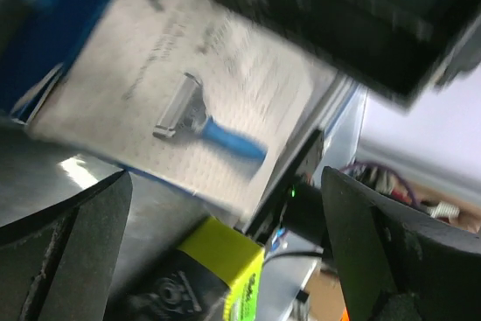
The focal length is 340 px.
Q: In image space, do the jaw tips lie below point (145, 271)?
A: no
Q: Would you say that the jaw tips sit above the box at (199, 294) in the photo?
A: yes
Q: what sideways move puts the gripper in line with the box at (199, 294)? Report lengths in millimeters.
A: left: 17 mm
